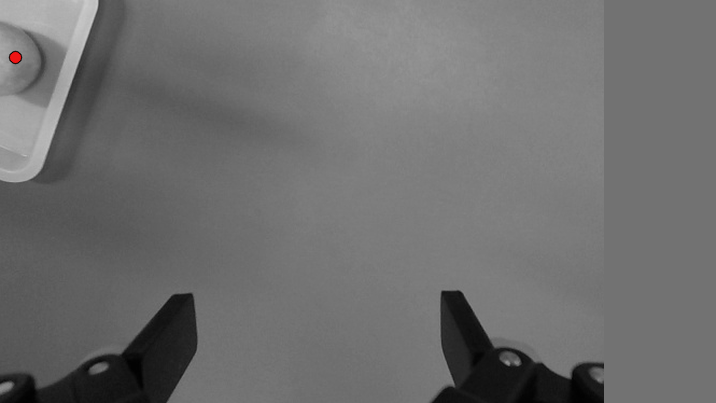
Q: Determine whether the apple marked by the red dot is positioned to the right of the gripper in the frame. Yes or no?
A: No
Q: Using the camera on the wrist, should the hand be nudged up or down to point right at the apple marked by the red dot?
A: Up
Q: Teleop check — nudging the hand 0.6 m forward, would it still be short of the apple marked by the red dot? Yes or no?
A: No
